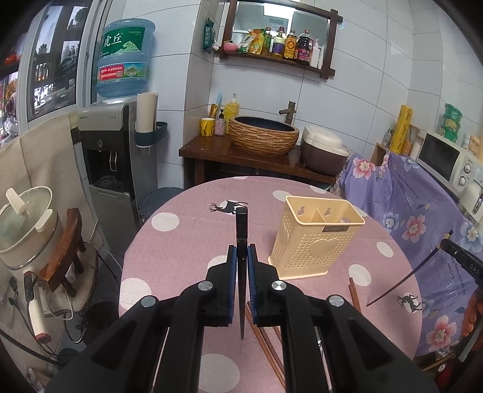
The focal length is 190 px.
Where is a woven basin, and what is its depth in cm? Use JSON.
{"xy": [262, 136], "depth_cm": 81.4}
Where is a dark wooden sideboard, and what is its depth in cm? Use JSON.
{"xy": [229, 151], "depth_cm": 90.5}
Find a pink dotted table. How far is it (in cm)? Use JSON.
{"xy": [180, 241], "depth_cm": 39.1}
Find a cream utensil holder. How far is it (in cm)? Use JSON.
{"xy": [314, 236], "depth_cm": 27.3}
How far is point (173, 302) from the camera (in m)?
0.066
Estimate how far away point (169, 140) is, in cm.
89.9
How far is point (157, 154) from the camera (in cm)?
95.2
